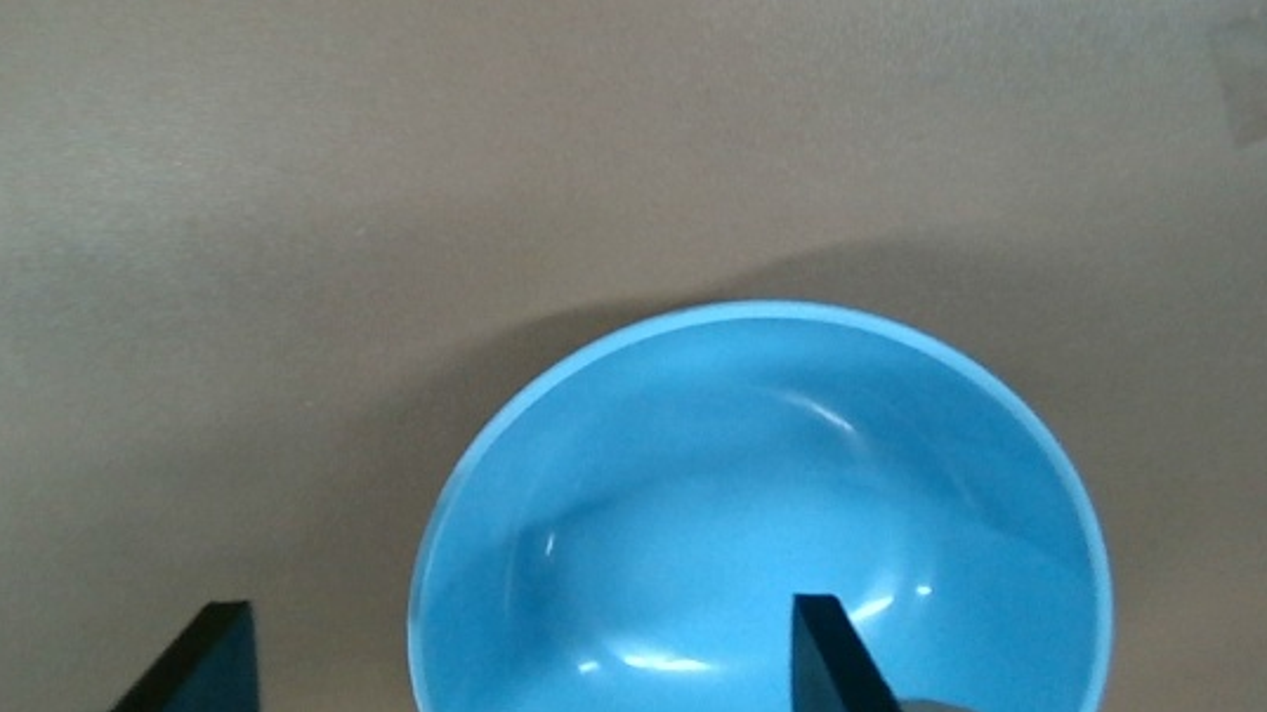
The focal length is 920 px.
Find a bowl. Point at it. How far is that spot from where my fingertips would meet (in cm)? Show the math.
Where the fingertips would meet: pixel (528, 617), depth ~ 16.4 cm
Bowl: pixel (756, 555), depth ~ 22.0 cm
Forward = object depth - fingertip depth = 22.0 - 16.4 = 5.6 cm
Right of the fingertips ~ 5.1 cm
Down from the fingertips ~ 0.6 cm
Distance = sqrt(forward**2 + right**2 + down**2) = sqrt(5.6**2 + 5.1**2 + 0.6**2) = 7.6 cm
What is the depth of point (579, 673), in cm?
21.5
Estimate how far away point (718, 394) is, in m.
0.21
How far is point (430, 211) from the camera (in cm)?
21.4
